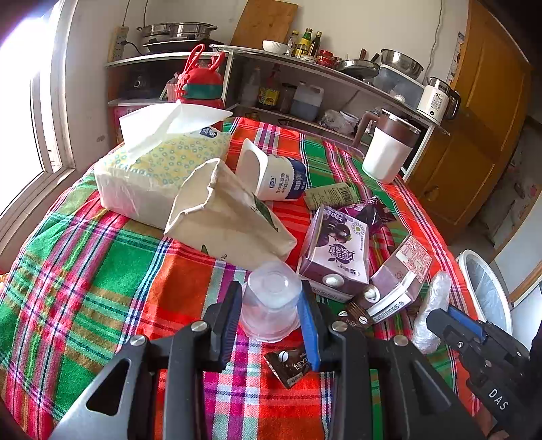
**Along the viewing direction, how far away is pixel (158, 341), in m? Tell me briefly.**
0.069 m.

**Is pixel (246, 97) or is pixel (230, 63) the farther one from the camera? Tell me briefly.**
Farther: pixel (246, 97)

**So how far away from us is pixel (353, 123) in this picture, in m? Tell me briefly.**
Roughly 1.022 m from the viewpoint.

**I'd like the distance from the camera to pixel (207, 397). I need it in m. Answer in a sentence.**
I'd say 0.089 m.

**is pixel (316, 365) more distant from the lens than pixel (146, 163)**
no

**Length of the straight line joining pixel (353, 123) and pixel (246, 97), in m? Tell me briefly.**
Around 0.627 m.

